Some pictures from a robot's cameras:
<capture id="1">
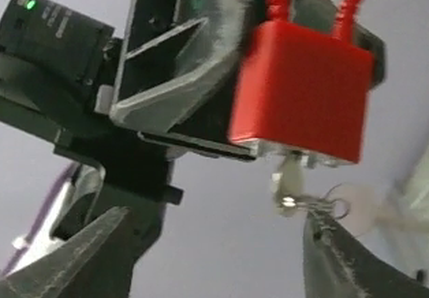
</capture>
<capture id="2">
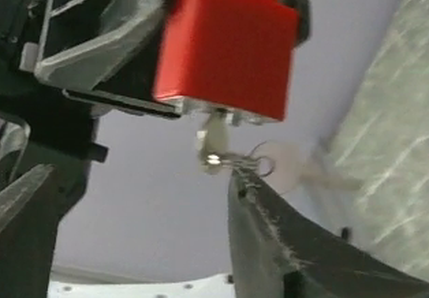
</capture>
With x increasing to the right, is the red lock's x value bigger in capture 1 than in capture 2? yes
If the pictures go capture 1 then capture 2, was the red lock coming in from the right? yes
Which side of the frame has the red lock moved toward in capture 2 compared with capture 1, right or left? left
